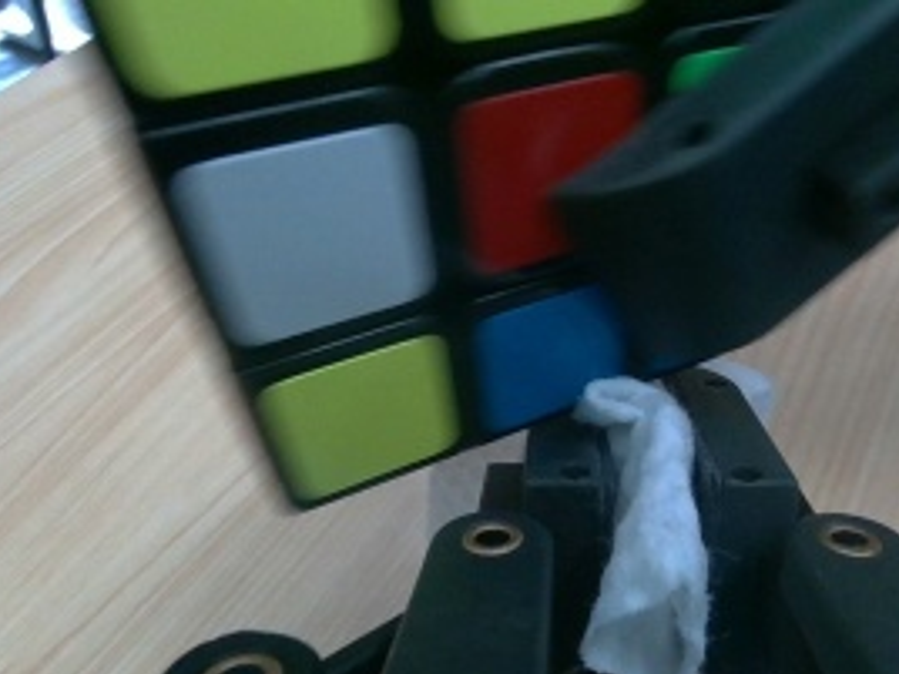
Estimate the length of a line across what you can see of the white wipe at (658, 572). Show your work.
Physical size ≈ 1.3 cm
Edges: (603, 574), (710, 571)
Size in pixels = √((710 − 603)² + (574 − 571)²) = 107 px
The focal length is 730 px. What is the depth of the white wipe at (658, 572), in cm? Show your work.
Depth = focal length × physical size / size in pixels = 730 × 1.3 / 107 = 8.9 cm
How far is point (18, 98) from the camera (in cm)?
34.5
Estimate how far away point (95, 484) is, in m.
0.22
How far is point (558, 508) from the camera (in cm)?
9.2
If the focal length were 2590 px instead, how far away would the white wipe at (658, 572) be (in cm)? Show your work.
Depth = focal length × physical size / size in pixels = 2590 × 1.3 / 107 = 31.5 cm
